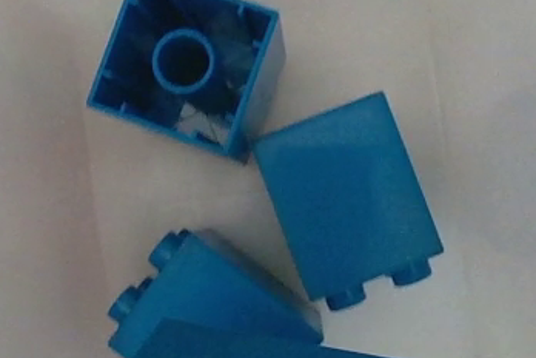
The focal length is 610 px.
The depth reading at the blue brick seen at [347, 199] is 5 in.
